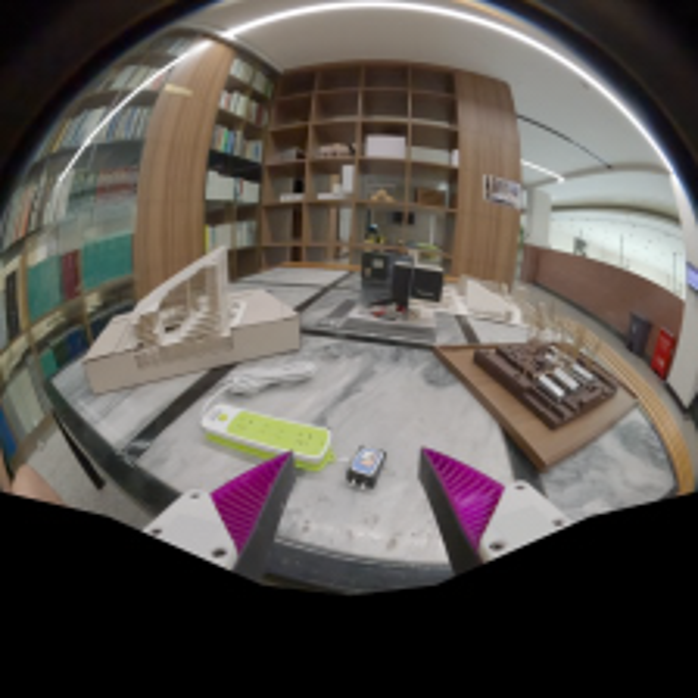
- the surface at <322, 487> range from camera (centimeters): 31
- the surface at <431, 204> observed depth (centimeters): 277
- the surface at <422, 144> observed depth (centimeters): 269
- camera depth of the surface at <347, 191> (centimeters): 260
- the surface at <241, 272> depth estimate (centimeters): 292
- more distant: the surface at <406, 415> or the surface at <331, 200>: surface at <331, 200>
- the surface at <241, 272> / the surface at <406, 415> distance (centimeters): 299
